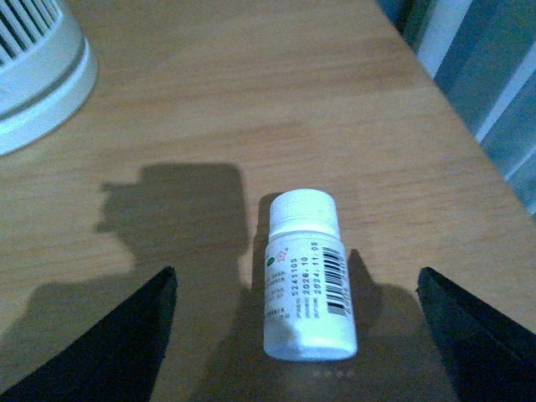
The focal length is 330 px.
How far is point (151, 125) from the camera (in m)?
0.187
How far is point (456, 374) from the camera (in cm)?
8.6
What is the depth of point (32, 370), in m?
0.121
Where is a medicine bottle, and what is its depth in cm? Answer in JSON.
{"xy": [306, 275], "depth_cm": 11.1}
